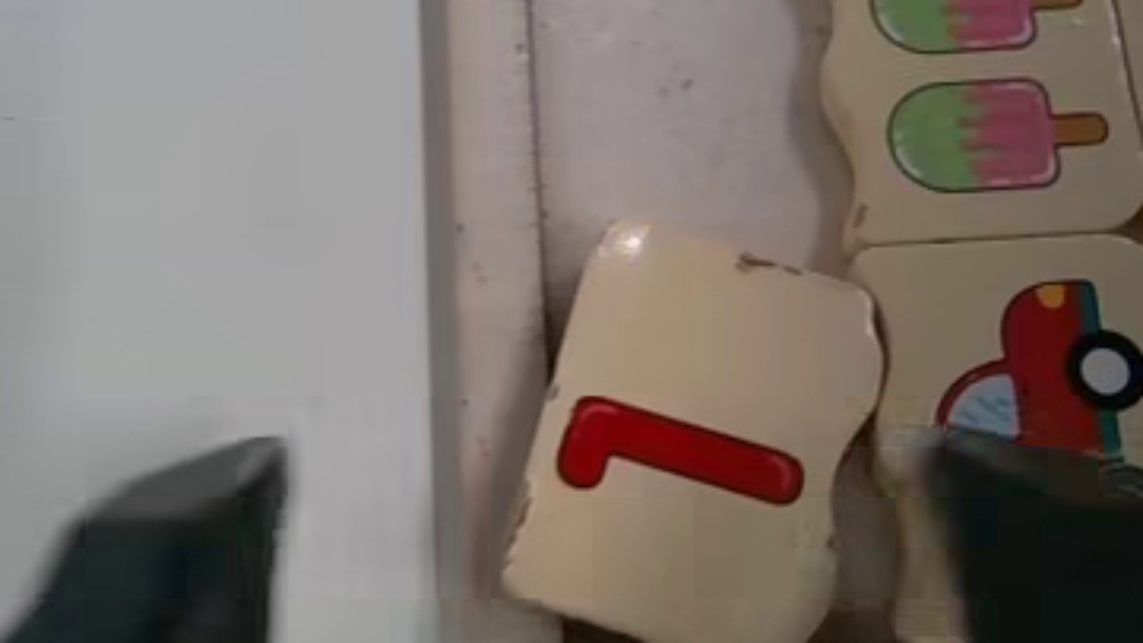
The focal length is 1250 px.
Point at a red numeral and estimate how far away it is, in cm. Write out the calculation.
Location: (606, 426)
Endpoints: (566, 440), (796, 461)
Span in pixels = √((796 - 566)² + (461 - 440)²) = 231 px
Actual span ≈ 2.0 cm
Depth = focal length × actual span / span in pixels = 1250 × 2.0 / 231 = 10.8 cm
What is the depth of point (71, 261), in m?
0.126
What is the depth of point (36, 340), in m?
0.124
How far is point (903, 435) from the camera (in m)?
0.111
